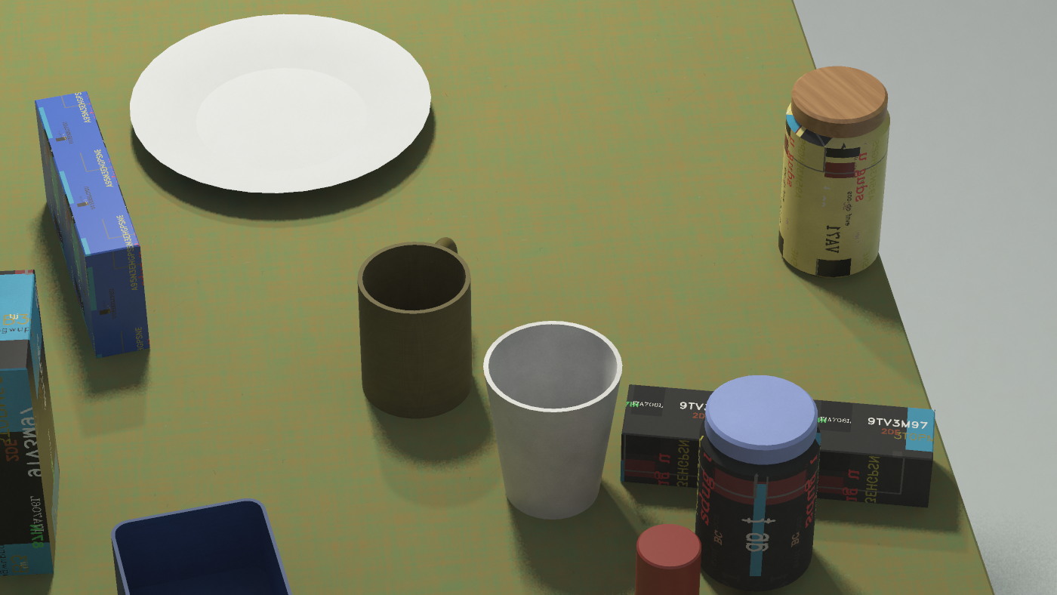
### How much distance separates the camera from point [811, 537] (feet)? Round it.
6 feet

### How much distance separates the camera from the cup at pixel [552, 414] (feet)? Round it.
6 feet

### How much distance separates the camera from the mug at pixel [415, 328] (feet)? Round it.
7 feet

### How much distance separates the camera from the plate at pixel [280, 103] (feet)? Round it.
8 feet

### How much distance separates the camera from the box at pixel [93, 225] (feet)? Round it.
7 feet

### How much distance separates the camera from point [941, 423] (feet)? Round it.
10 feet

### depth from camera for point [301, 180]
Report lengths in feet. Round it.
7 feet

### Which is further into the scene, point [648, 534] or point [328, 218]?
point [328, 218]

